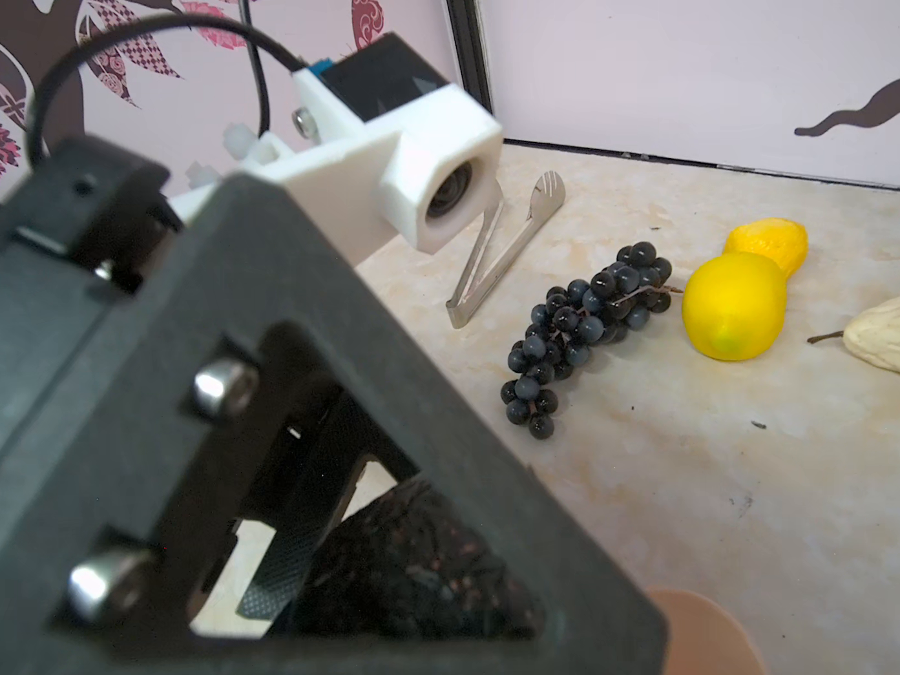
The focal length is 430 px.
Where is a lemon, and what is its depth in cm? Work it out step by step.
Pixel: (737, 286)
Edges: (734, 252), (734, 360)
Size in pixels = 360 - 252 = 108 px
Actual size ≈ 7.3 cm
Distance from the camera = focal length * actual size / size in pixels = 430 * 7.3 / 108 = 29.1 cm
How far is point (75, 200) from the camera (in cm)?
6.5
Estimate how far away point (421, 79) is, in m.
0.11
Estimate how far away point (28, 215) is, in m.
0.06
